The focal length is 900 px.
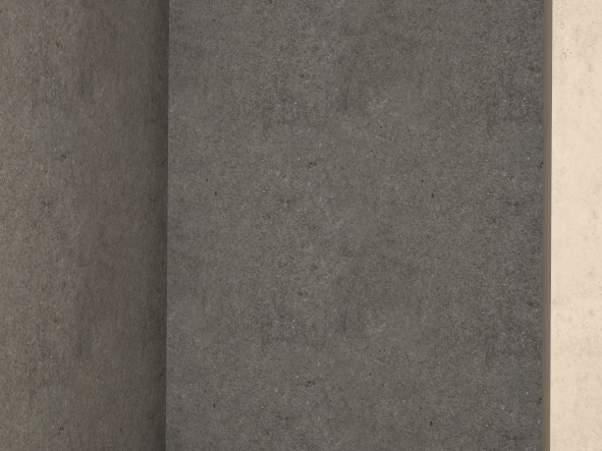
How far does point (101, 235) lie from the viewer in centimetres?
358

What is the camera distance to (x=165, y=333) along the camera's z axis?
4.31 metres

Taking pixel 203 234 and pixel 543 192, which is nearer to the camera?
pixel 543 192

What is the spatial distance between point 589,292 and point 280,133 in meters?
1.61

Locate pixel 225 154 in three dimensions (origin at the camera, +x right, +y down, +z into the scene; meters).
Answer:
(-0.35, -0.34, 4.23)

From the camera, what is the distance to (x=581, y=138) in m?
3.12

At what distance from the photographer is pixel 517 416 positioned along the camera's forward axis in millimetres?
3988

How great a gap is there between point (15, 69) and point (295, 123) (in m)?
1.55

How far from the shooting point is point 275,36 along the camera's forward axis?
13.6 feet

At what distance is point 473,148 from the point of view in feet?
13.1

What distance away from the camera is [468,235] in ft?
13.1

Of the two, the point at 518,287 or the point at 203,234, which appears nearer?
the point at 518,287

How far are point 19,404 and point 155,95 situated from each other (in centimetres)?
167

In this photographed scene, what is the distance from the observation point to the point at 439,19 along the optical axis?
13.1 ft

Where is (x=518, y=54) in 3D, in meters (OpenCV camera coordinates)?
(0.93, -0.73, 3.92)

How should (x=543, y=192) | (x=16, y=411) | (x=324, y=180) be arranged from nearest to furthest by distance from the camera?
(x=16, y=411), (x=543, y=192), (x=324, y=180)

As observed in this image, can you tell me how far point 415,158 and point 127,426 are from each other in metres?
1.71

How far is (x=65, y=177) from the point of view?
327 cm

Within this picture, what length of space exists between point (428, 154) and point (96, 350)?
65.3 inches

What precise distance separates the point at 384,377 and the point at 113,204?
1434mm

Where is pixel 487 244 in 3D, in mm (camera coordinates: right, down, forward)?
(799, 81, 3986)

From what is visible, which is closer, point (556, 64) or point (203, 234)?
point (556, 64)

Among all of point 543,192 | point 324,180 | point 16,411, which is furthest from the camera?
point 324,180
